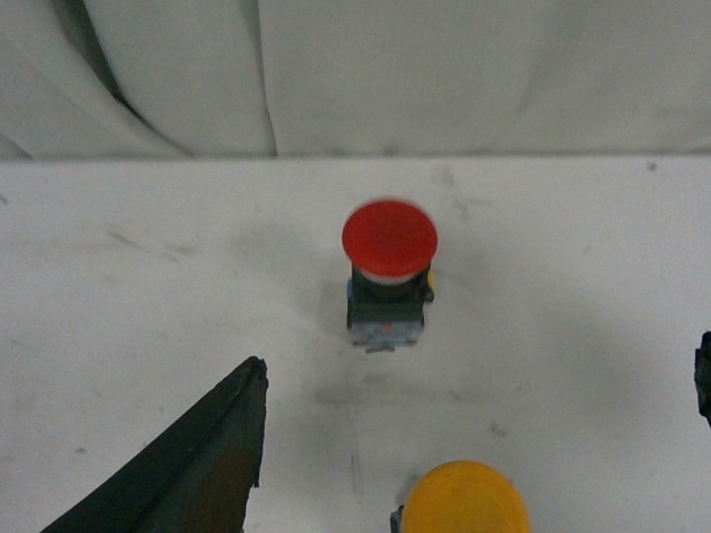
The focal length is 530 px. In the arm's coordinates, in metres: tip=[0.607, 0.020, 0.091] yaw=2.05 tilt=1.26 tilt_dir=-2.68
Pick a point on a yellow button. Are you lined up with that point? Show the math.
Yellow button: at (462, 508)
Where the gripper would land if it went straight down: (427, 484)
Error right in the picture ≈ 0.011 m
Error up in the picture ≈ -0.006 m
Picture right, in the arm's axes = (cos(yaw), sin(yaw)) = (cos(2.05), sin(2.05)) = (-0.461, 0.887)
Picture up, in the arm's axes = (-sin(yaw), cos(yaw)) = (-0.887, -0.461)
Move = error right × picture right + error up × picture up = 0.011 × (-0.461, 0.887) + (-0.006) × (-0.887, -0.461) = (0.000, 0.013) m
New position = tip + move = (0.607, 0.020) + (0.000, 0.013) = (0.607, 0.033) m
Distance to move = √(0.000² + 0.013²) = 0.013 m
Lined up (within 0.02 m)? 0.013 < 0.02, so yes
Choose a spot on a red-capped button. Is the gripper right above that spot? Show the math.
Red-capped button: at (389, 236)
Where the gripper would land if it went straight down: (427, 484)
Error right in the picture ≈ -0.015 m
Error up in the picture ≈ 0.090 m
Picture right, in the arm's axes = (cos(yaw), sin(yaw)) = (cos(2.05), sin(2.05)) = (-0.461, 0.887)
Picture up, in the arm's axes = (-sin(yaw), cos(yaw)) = (-0.887, -0.461)
Move = error right × picture right + error up × picture up = -0.015 × (-0.461, 0.887) + 0.090 × (-0.887, -0.461) = (-0.073, -0.055) m
New position = tip + move = (0.607, 0.020) + (-0.073, -0.055) = (0.534, -0.035) m
Distance to move = √((-0.073)² + (-0.055)²) = 0.091 m
Lined up (within 0.02 m)? 0.091 ≥ 0.02, so no
